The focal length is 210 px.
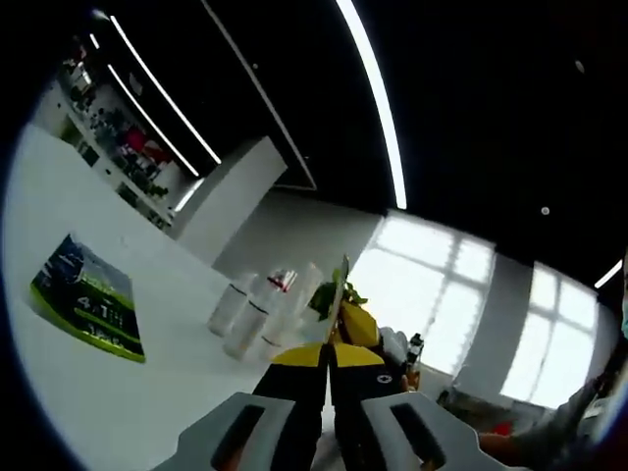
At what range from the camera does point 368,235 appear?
277.3 centimetres

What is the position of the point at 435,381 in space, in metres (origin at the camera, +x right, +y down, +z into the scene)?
(1.159, 1.391, 1.613)

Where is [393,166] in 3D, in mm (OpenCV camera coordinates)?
(742, -865, 2007)

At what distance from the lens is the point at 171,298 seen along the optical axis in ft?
0.86

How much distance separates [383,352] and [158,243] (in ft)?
2.22

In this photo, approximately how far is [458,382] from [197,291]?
2.44 metres

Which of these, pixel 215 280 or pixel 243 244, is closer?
pixel 215 280

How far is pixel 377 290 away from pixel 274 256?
1.59 m

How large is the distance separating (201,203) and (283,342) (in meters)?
2.50

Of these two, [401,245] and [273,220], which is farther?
[273,220]

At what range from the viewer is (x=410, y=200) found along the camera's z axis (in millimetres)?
2734

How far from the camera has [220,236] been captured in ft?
8.38

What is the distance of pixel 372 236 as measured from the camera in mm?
2751

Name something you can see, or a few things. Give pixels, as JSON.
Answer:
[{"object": "green printed booklet", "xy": [88, 306]}, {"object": "green plant", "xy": [323, 297]}, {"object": "white table", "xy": [118, 392]}, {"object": "small dark bottle", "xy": [414, 353]}]

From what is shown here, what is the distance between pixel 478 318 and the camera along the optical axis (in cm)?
180.9

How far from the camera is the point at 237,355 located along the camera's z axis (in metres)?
0.24

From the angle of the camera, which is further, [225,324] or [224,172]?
[224,172]

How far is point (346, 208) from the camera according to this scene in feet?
10.34
